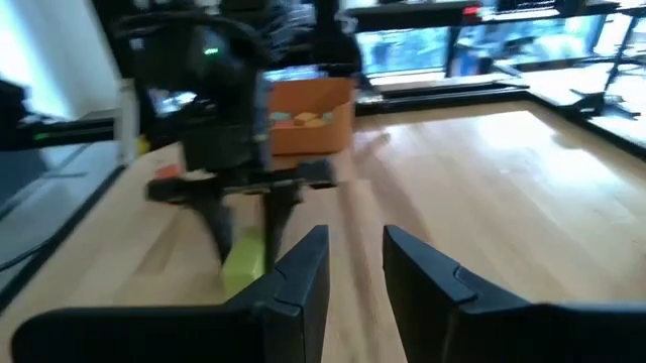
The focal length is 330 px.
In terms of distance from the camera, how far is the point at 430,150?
49.5 centimetres

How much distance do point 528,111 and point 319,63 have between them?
1.279ft

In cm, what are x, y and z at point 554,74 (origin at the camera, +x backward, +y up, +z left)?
(-317.8, 106.0, -220.1)

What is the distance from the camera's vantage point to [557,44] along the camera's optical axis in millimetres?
3215

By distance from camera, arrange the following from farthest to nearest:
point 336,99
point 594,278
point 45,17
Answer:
1. point 45,17
2. point 336,99
3. point 594,278

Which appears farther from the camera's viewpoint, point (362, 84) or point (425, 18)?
point (425, 18)

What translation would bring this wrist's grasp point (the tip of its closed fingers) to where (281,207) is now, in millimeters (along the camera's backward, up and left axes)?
(-190, -4, 54)

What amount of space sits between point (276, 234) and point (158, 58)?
16.8cm

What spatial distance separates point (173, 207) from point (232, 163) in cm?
20.2

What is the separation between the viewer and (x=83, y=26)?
294.7 centimetres

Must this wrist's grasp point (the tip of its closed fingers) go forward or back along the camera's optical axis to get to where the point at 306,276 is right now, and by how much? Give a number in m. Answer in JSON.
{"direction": "back", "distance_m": 0.039}

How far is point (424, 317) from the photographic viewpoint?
2.82 inches

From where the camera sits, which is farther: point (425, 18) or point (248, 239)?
point (425, 18)

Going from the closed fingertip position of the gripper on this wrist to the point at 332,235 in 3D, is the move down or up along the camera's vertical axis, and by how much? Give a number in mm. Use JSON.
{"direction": "down", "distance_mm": 38}

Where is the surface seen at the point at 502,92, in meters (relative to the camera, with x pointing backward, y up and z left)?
(-0.638, 0.177, -0.338)

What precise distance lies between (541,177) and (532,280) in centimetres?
18.4

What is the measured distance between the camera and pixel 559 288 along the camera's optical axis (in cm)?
27.6

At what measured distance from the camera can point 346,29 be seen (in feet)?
1.796

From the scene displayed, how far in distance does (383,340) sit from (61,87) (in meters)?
3.569

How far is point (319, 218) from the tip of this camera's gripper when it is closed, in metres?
0.268

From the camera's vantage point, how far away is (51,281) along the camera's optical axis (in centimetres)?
31.7

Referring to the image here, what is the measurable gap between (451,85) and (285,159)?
0.411 m

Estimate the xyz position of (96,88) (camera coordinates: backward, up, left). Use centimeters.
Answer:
(-312.3, 90.6, 223.3)

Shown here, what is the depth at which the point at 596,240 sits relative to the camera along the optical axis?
0.319m

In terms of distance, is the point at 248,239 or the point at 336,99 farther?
the point at 336,99

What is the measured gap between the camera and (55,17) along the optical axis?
2687mm

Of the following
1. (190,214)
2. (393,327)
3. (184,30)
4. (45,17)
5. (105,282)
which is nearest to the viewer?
(184,30)
